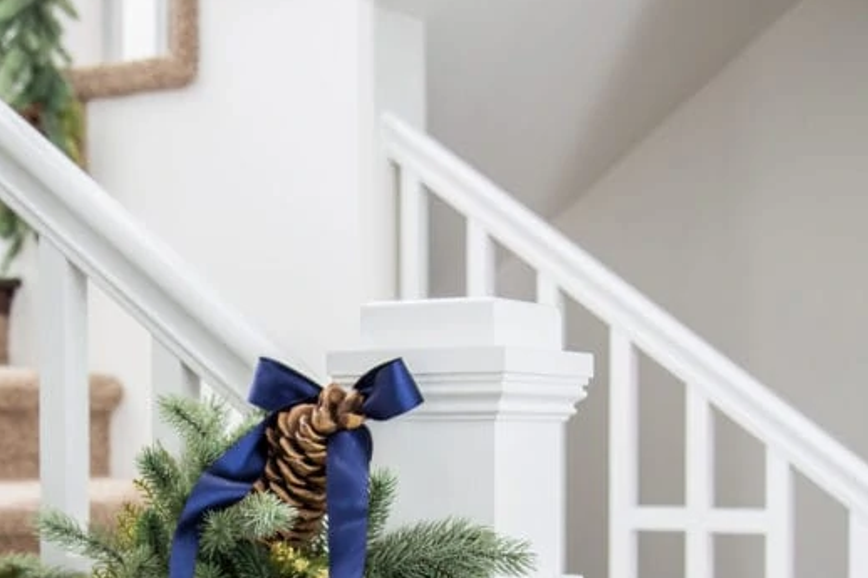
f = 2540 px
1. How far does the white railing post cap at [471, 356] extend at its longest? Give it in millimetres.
179 mm
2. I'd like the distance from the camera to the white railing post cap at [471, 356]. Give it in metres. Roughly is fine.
1.72 m
